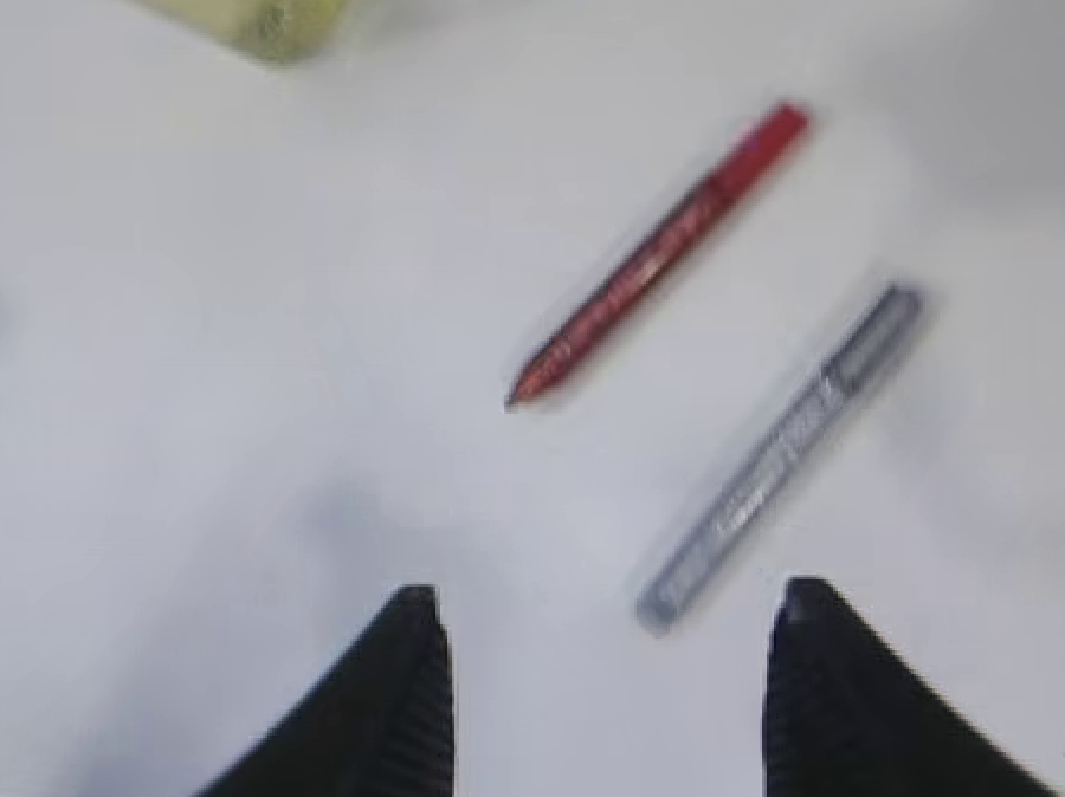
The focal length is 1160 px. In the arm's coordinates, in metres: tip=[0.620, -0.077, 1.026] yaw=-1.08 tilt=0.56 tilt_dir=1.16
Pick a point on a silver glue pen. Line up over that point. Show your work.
Silver glue pen: pixel (848, 381)
Where the gripper would land: (876, 460)
Error right in the picture ≈ -0.008 m
Error up in the picture ≈ 0.023 m
Picture right, in the arm's axes = (cos(yaw), sin(yaw)) = (cos(-1.08), sin(-1.08)) = (0.471, -0.882)
Picture up, in the arm's axes = (-sin(yaw), cos(yaw)) = (0.882, 0.471)
Move = error right · picture right + error up · picture up = -0.008 · (0.471, -0.882) + 0.023 · (0.882, 0.471) = (0.017, 0.018) m
Goal = tip + move = (0.620, -0.077) + (0.017, 0.018) = (0.637, -0.059) m
Distance to move = √(0.017² + 0.018²) = 0.025 m
Lined up to begin with (within 0.02 m)? 0.025 ≥ 0.02, so no
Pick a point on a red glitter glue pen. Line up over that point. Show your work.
Red glitter glue pen: pixel (727, 185)
Where the gripper would land: (876, 460)
Error right in the picture ≈ -0.045 m
Error up in the picture ≈ 0.084 m
Picture right, in the arm's axes = (cos(yaw), sin(yaw)) = (cos(-1.08), sin(-1.08)) = (0.471, -0.882)
Picture up, in the arm's axes = (-sin(yaw), cos(yaw)) = (0.882, 0.471)
Move = error right · picture right + error up · picture up = -0.045 · (0.471, -0.882) + 0.084 · (0.882, 0.471) = (0.053, 0.079) m
Goal = tip + move = (0.620, -0.077) + (0.053, 0.079) = (0.673, 0.002) m
Distance to move = √(0.053² + 0.079²) = 0.095 m
Lined up to begin with (within 0.02 m)? 0.095 ≥ 0.02, so no
